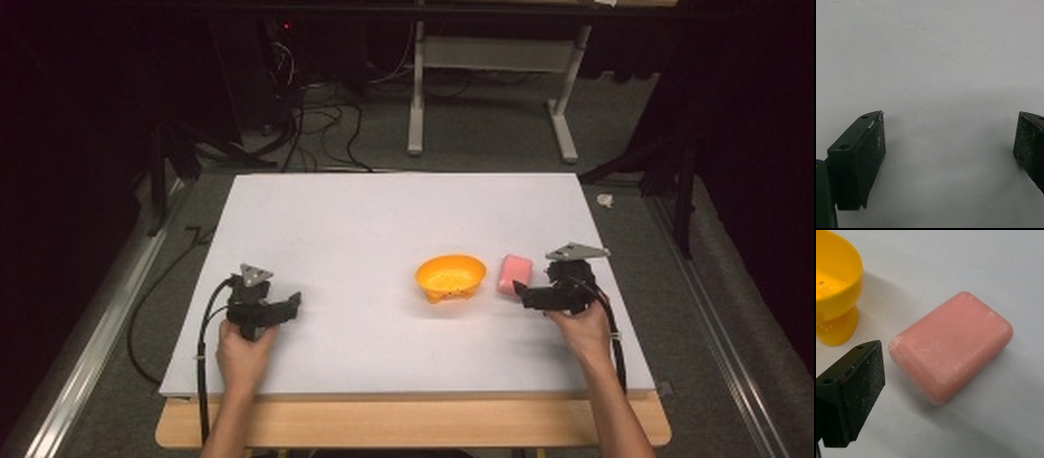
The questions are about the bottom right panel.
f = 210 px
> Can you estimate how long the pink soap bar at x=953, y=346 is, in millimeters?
75 millimeters.
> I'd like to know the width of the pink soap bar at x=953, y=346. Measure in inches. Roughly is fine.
2 inches.
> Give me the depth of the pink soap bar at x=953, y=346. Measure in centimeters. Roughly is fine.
13 centimeters.
